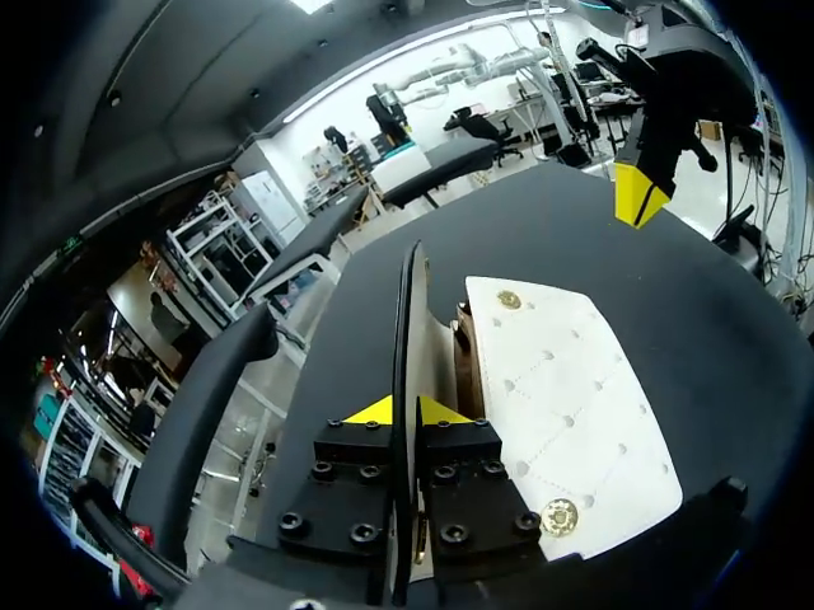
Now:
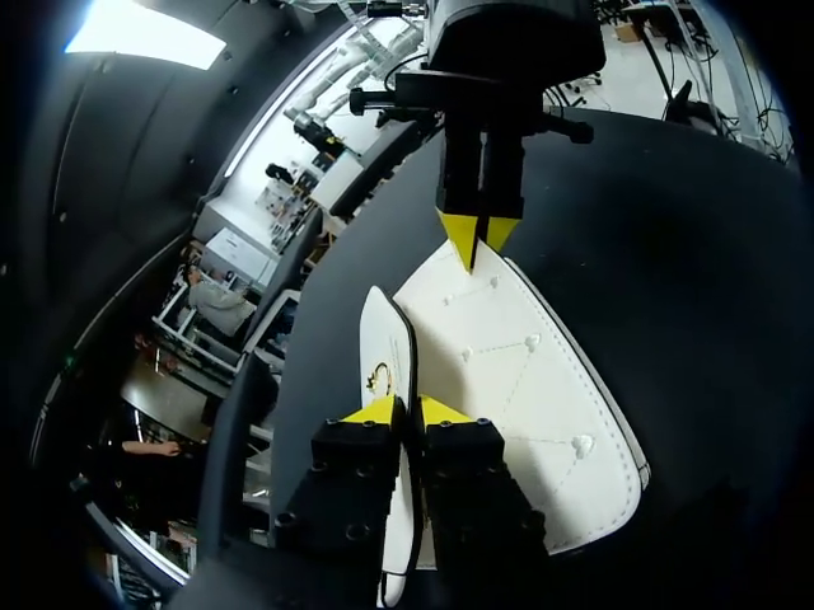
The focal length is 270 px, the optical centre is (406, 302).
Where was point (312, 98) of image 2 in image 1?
[406, 82]
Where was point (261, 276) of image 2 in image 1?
[284, 229]
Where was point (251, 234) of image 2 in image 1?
[288, 186]
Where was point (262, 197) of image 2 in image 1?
[311, 155]
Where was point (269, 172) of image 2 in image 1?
[327, 133]
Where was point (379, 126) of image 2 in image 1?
[446, 129]
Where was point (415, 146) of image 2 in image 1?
[486, 165]
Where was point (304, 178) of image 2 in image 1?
[358, 152]
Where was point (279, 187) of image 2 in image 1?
[330, 151]
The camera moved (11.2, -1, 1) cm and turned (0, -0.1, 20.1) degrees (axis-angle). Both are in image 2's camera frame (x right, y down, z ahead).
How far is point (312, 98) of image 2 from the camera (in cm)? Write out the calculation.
Same point in image 1: (406, 82)
Lens distortion: too large to triangulate
Depth by eye ≈ 110.7 cm
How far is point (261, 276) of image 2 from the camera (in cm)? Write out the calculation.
Same point in image 1: (284, 229)
Lens distortion: too large to triangulate
Depth by eye ≈ 422.7 cm
